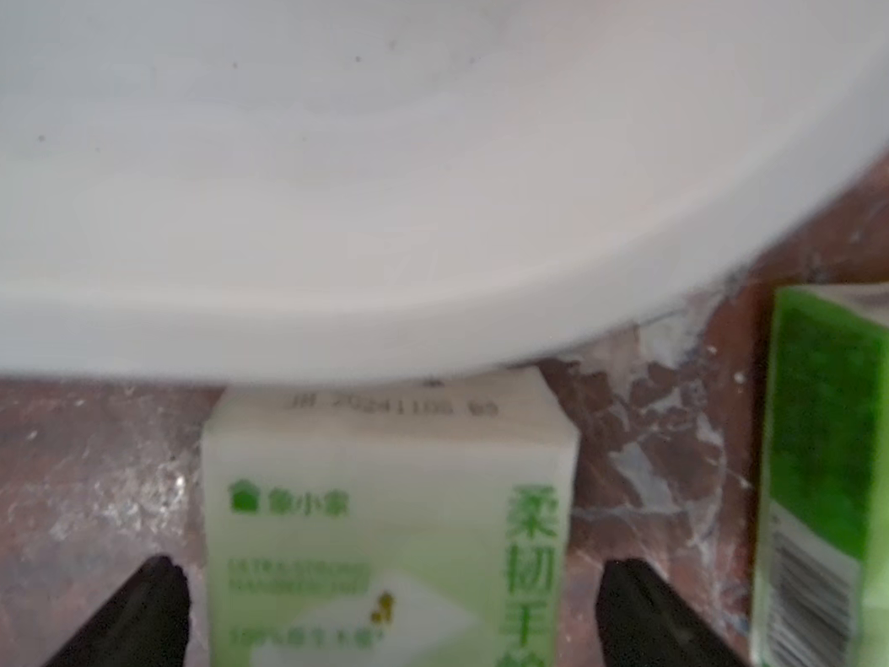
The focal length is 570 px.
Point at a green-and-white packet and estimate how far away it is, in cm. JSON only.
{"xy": [371, 527], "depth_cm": 7.8}
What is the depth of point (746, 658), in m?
0.118
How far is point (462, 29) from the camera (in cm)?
9.2
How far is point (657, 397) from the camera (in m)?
0.109
